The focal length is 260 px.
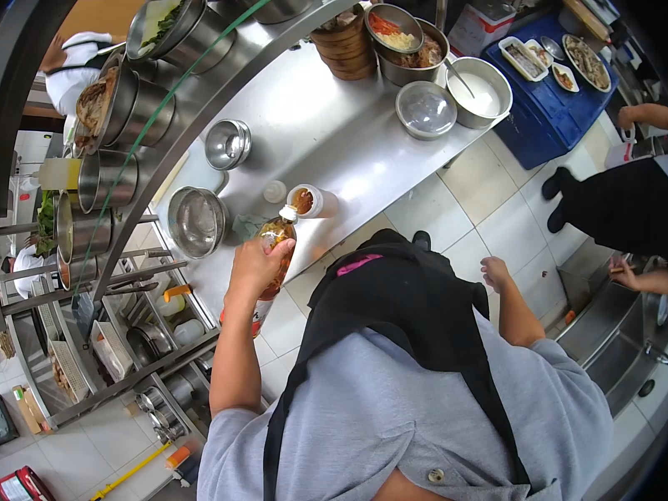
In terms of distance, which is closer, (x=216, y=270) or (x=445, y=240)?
(x=216, y=270)

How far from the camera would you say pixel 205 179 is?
0.755 metres

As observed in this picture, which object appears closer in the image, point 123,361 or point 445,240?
point 123,361

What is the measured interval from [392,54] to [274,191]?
0.494 meters

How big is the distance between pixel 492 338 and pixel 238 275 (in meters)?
0.393

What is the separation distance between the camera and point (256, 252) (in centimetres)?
43.6

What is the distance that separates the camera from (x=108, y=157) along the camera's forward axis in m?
0.278

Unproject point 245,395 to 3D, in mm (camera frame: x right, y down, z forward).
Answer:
(-152, 257, 383)

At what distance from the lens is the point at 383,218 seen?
4.683ft

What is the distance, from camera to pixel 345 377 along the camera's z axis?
269 millimetres

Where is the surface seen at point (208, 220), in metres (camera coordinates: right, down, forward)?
(-0.395, -0.097, 0.743)

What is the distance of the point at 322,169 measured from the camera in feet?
2.241

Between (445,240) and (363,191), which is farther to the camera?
(445,240)

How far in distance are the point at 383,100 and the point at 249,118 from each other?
41.5cm

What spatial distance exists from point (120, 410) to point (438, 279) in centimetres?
174.0

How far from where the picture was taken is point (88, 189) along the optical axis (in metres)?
0.309

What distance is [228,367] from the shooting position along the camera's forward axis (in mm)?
384

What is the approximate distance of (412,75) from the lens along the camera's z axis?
552mm

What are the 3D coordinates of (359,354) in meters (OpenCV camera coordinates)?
(0.030, 0.115, 0.269)

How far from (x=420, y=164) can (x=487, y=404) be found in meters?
0.590

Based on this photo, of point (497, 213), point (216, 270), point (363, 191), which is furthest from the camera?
point (497, 213)

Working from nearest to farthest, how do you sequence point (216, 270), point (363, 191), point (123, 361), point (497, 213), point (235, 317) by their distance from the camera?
point (235, 317)
point (363, 191)
point (216, 270)
point (123, 361)
point (497, 213)

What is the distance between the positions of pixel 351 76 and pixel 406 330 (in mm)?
673
